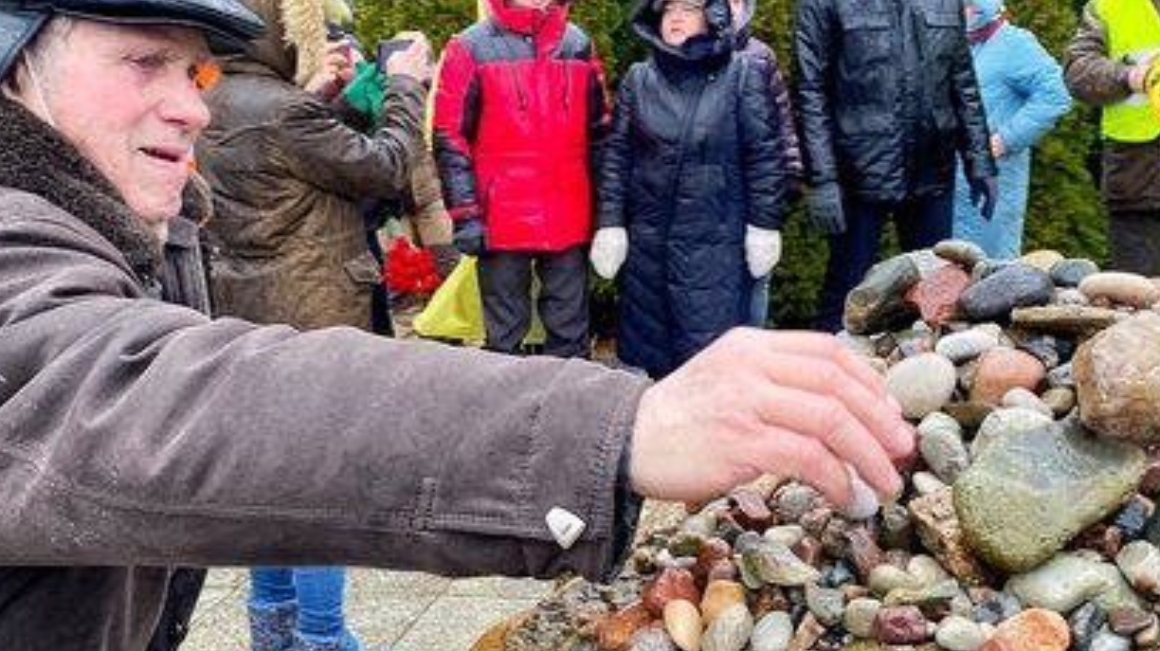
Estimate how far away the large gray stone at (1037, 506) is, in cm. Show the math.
Edges: (952, 487), (1139, 487)
True size ≈ 34.3 cm
Size in pixels = 1139 - 952 = 187 px
Focal length ≈ 1370 px
Distance = focal length * true size / size in pixels = 1370 * 34.3 / 187 = 251.3 cm
